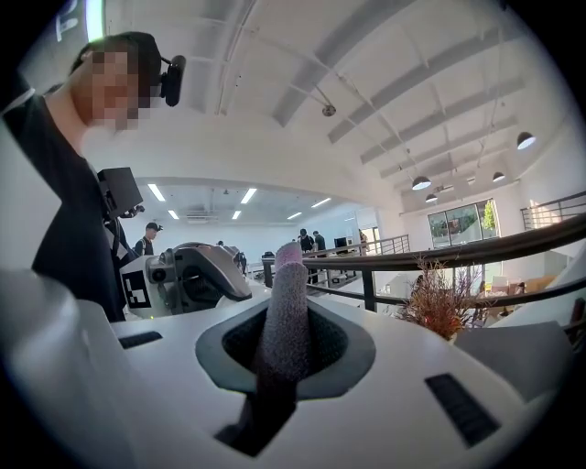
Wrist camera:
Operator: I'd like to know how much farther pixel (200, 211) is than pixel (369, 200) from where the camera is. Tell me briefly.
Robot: by 159cm
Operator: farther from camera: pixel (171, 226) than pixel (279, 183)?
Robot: yes
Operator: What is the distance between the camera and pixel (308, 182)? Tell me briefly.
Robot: Roughly 267cm from the viewpoint.
